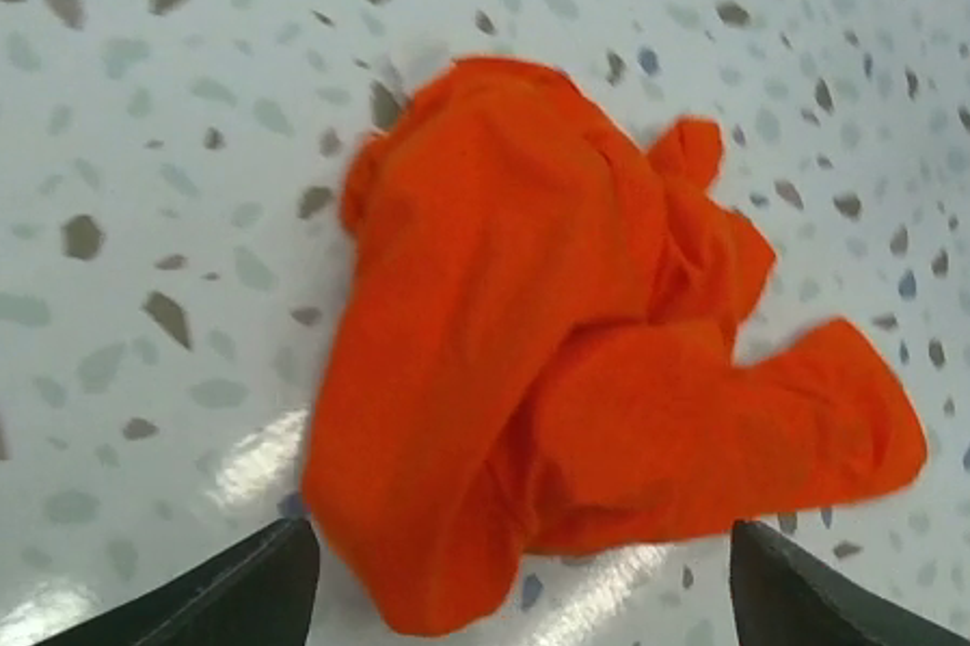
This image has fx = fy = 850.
The orange cloth seen at column 536, row 392 sits 14.6 centimetres from the gripper's fingertips.
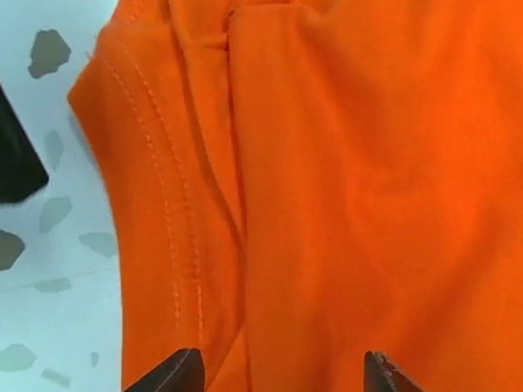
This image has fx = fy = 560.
The orange cloth seen at column 448, row 163 sits 9.3 centimetres from the gripper's fingertips.
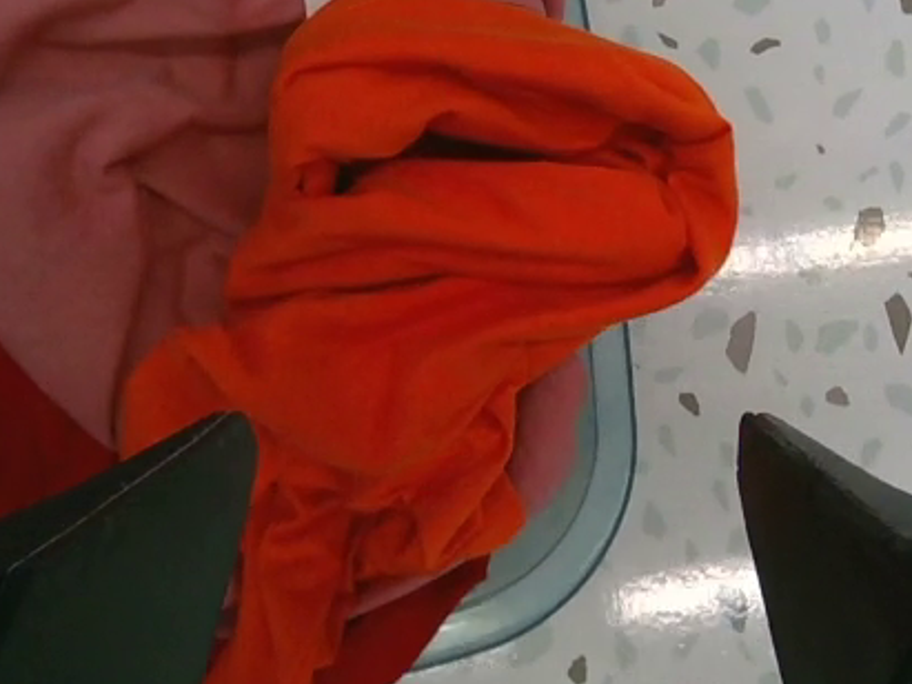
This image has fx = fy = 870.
The orange cloth seen at column 504, row 183 sits 10.5 centimetres from the gripper's fingertips.
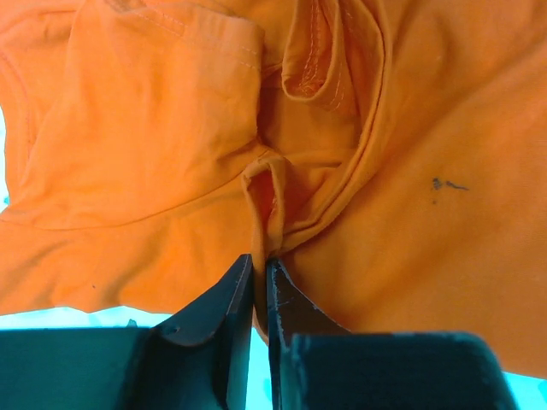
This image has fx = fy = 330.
The orange cloth seen at column 357, row 140 sits 7.6 centimetres from the gripper's fingertips.
